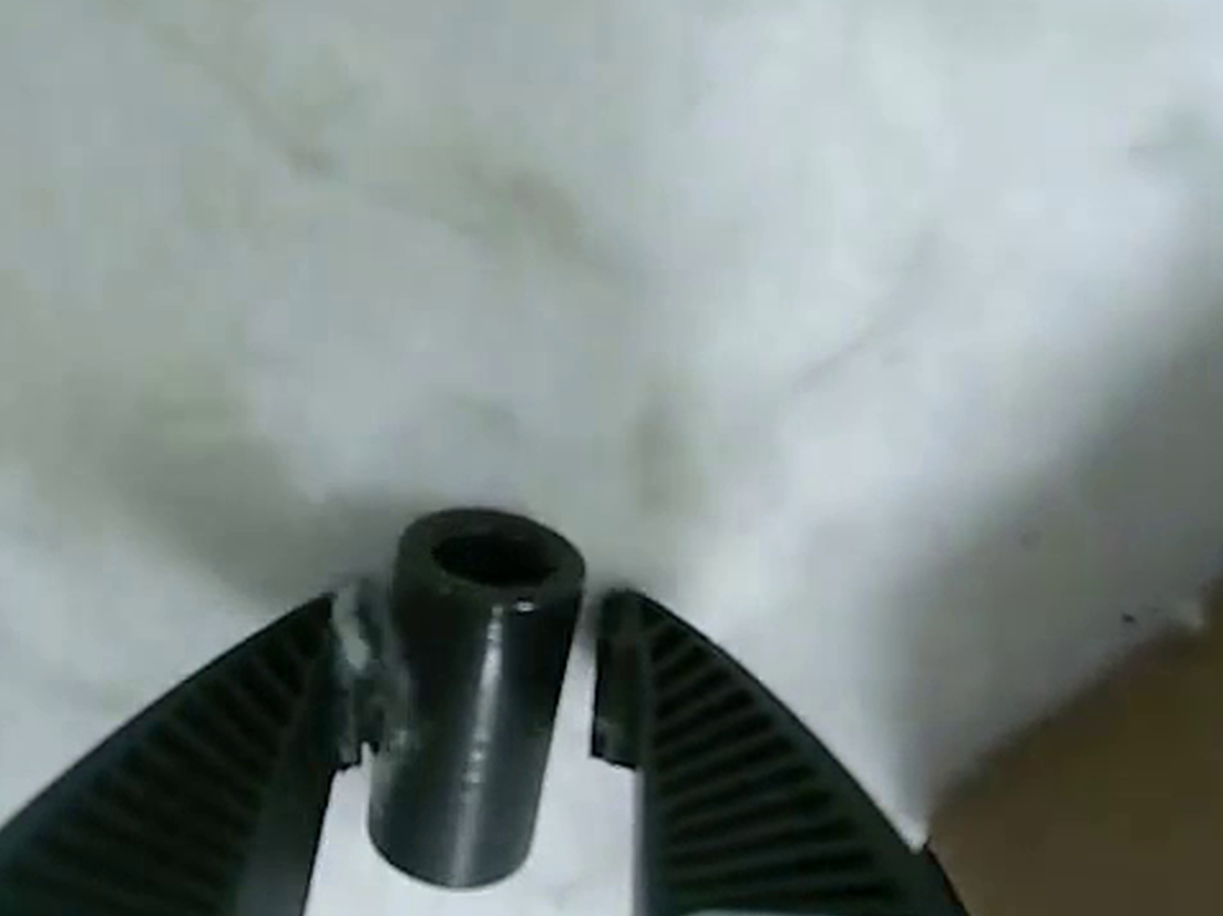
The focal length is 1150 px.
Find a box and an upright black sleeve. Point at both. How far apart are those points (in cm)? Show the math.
Box: at (1137, 871), depth ≈ 11.4 cm
Upright black sleeve: at (475, 704), depth ≈ 11.6 cm
Difference in the image plane ≈ 6.7 cm
Depth difference = 11.6 − 11.4 = 0.2 cm
Distance = √(difference in the image plane² + depth difference²) = √(6.7² + 0.2²) = 6.7 cm
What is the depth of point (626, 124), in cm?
10.9
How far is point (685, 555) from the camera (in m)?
0.127
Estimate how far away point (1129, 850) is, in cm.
11.7
